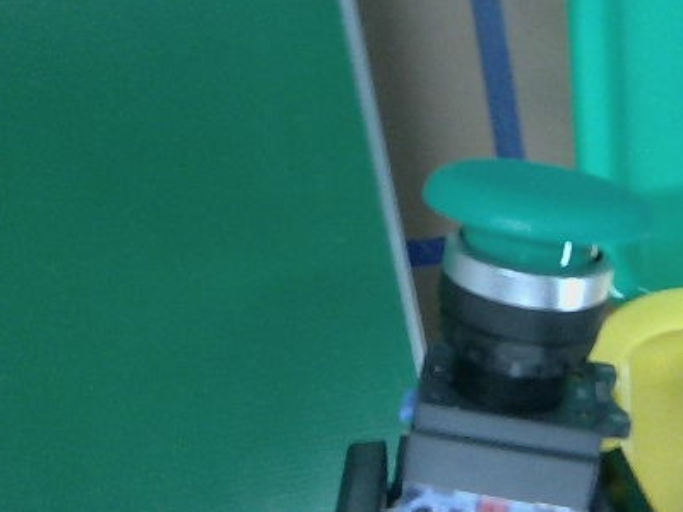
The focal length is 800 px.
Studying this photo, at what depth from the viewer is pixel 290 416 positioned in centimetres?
22.8

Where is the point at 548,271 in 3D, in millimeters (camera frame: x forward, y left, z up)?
(132, -35, -3)

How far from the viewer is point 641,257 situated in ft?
0.865

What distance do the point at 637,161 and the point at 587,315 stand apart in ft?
0.482

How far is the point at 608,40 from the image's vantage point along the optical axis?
0.766 feet

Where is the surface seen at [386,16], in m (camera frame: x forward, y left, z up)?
(0.259, -0.015, 0.079)

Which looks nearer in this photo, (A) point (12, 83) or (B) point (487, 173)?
(B) point (487, 173)

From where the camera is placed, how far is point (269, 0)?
19.4 cm

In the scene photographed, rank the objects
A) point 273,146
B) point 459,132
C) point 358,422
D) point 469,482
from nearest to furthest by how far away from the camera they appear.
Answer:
point 469,482
point 273,146
point 358,422
point 459,132

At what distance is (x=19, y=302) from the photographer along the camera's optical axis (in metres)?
0.225

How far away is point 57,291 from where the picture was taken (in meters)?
0.223

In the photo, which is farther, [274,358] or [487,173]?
[274,358]

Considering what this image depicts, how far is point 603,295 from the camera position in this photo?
135 mm

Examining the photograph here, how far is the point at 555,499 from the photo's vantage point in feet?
0.437

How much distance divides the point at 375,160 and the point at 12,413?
0.125 meters

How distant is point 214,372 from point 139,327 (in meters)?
0.024

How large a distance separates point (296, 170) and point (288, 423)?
0.237 ft

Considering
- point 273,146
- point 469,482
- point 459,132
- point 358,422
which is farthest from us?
point 459,132

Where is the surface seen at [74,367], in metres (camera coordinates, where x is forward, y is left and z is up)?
(0.229, 0.073, -0.030)

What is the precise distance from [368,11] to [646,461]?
0.195 m

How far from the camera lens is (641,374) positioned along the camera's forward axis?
286 mm

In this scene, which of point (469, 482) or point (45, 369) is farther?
point (45, 369)

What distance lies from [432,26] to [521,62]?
0.105ft
